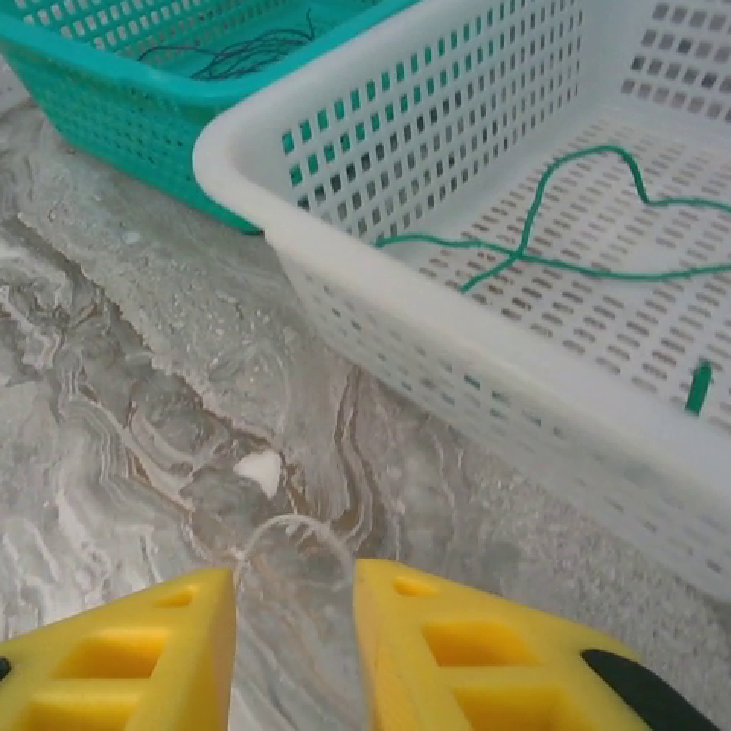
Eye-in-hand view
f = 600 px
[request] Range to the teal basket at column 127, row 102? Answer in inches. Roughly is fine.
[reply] ~12 in
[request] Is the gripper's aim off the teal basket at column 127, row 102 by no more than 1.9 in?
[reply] No
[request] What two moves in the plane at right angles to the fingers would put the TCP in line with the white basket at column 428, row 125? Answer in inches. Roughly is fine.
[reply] 3 in to the right, 2 in up
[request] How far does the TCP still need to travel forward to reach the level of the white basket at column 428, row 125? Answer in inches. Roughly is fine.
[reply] ~10 in
